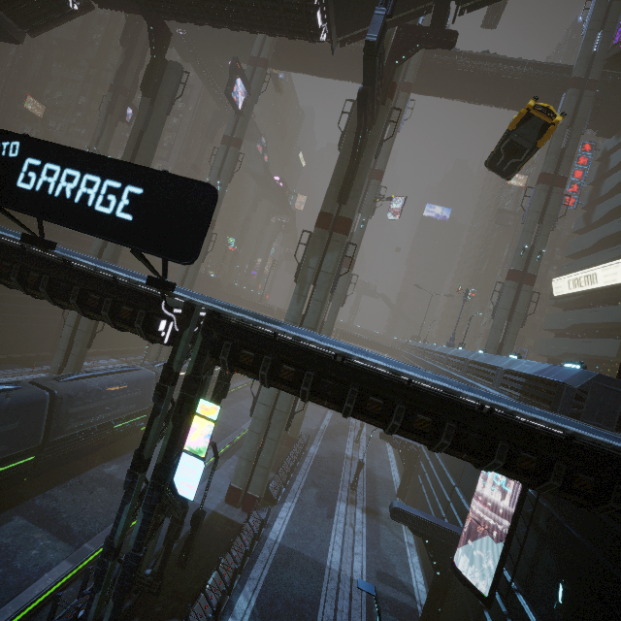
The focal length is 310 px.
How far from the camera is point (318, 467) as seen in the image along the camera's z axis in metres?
28.0

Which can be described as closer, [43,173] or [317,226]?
[43,173]

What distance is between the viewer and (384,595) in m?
16.3

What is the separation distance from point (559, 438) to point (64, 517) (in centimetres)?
2191

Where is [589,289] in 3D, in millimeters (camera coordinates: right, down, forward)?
(26616, -1990, 29625)

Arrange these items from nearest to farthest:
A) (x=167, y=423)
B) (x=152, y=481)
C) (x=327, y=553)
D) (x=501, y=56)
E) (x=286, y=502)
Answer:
(x=152, y=481) < (x=167, y=423) < (x=327, y=553) < (x=286, y=502) < (x=501, y=56)

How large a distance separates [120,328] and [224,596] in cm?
1130

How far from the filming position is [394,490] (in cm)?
2827

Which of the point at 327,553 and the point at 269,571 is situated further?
the point at 327,553

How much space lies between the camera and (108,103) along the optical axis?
115ft

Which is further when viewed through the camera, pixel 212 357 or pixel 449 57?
pixel 449 57

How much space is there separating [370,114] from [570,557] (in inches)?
821

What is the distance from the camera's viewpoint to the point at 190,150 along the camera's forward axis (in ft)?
193

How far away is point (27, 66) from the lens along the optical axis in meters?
64.0

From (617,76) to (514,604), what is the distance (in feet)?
136

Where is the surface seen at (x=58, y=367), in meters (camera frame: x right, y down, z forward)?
(-18.16, 4.09, 22.39)

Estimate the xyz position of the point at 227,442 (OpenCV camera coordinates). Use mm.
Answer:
(-7398, 11810, 27688)

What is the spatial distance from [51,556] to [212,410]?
1209 centimetres

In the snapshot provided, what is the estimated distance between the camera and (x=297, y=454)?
28.2 m

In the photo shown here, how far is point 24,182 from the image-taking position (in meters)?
8.37

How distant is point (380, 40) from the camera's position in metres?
13.9

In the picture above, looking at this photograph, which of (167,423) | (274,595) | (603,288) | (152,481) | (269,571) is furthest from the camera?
(603,288)

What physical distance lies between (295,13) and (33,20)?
1974 cm
